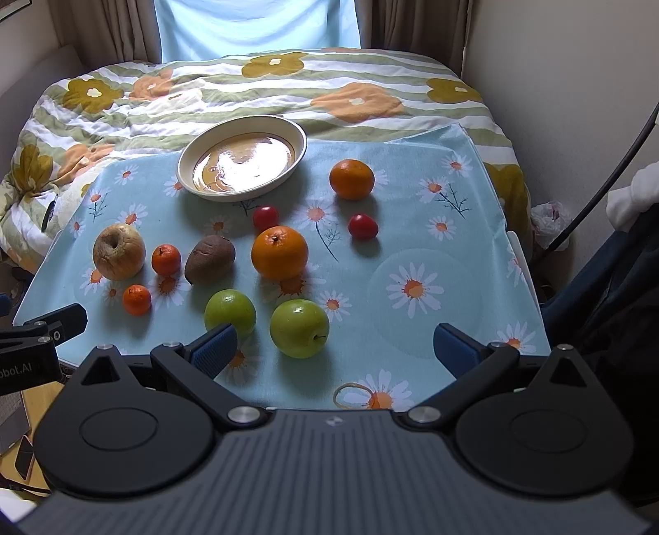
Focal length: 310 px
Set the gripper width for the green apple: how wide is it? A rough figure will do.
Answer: Approx. 5 cm
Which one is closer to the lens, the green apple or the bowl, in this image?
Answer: The green apple
